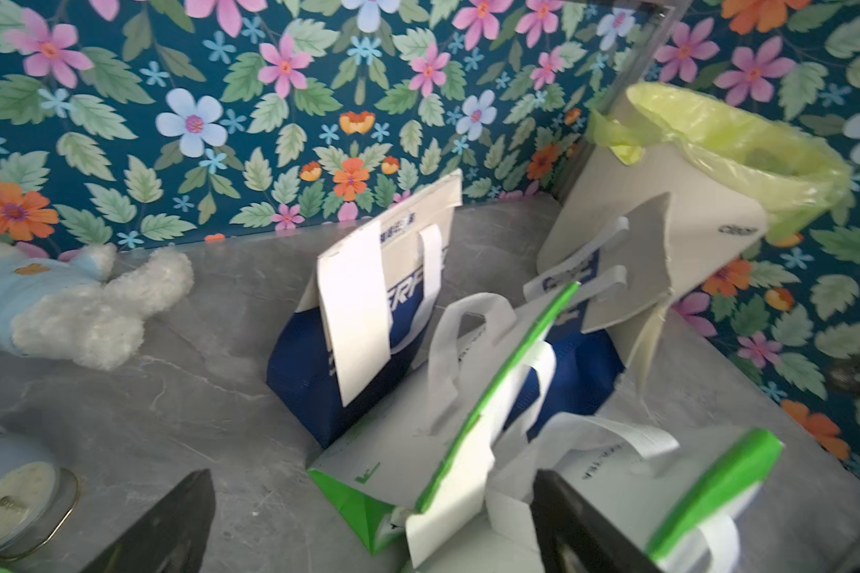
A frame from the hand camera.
Q: Give me the side offset to the white strap at (429, 235), measured from the fingertips.
A: 5.1 centimetres to the right, approximately.
Q: How much reach is still needed along the approach axis to get level with the white strap at (429, 235)?
A: 28.1 centimetres more.
